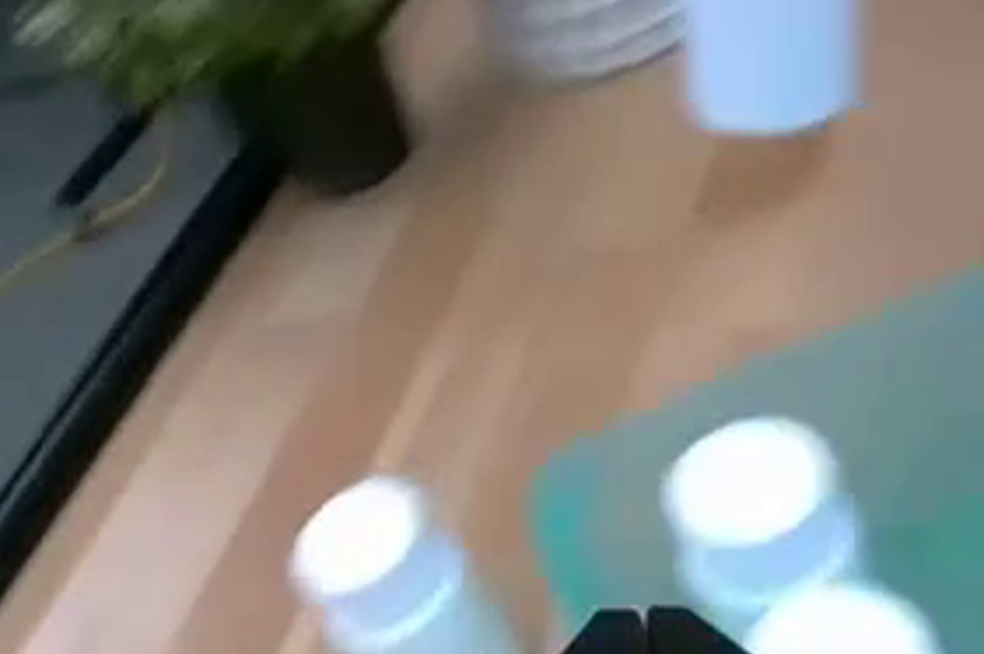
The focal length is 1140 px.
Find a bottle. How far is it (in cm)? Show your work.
Location: (376, 561)
Opposite edges: (340, 652), (468, 572)
Apparent size = √((468 − 340)² + (652 − 572)²) = 151 px
Real size ≈ 3.8 cm
Distance from the camera = focal length × real size ÷ apparent size = 1140 × 3.8 ÷ 151 = 28.7 cm
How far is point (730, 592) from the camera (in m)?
0.247
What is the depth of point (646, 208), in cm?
45.2
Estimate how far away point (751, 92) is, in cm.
26.6
